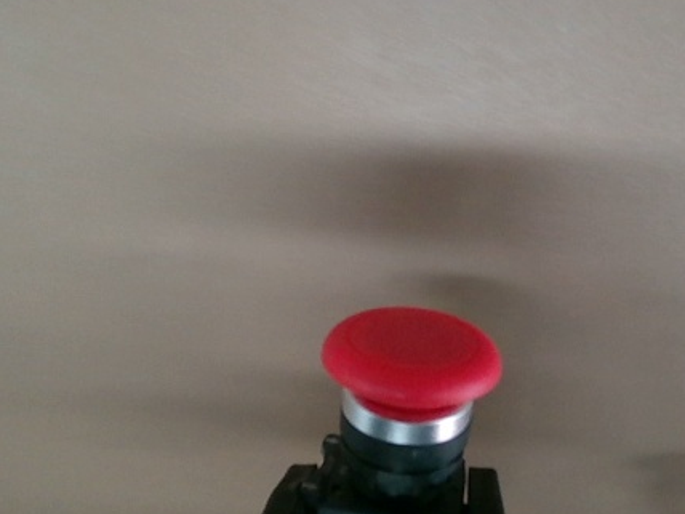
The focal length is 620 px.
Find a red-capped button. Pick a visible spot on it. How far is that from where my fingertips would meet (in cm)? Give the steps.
Where the fingertips would meet: pixel (395, 505), depth ~ 16.4 cm
Red-capped button: pixel (412, 364), depth ~ 12.6 cm
Forward = object depth - fingertip depth = 12.6 - 16.4 = -3.8 cm
Right of the fingertips ~ 0.6 cm
Down from the fingertips ~ -4.3 cm
Straight-line distance = sqrt(forward**2 + right**2 + down**2) = sqrt((-3.8)**2 + 0.6**2 + (-4.3)**2) = 5.8 cm
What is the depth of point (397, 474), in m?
0.128
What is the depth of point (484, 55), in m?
0.208
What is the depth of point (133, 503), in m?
0.255
